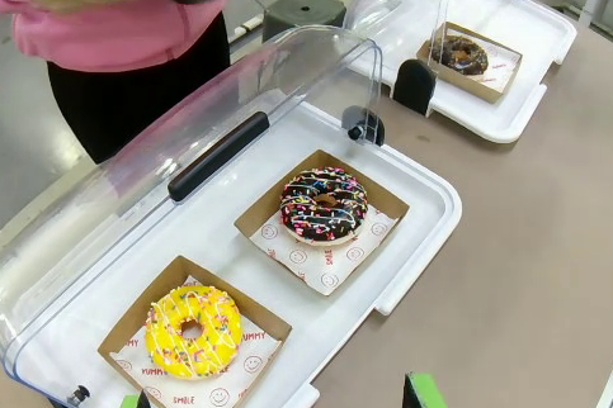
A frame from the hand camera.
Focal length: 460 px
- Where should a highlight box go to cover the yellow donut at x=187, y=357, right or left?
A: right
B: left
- B: left
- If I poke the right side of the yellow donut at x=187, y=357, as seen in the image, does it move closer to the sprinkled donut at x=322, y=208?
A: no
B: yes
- A: no
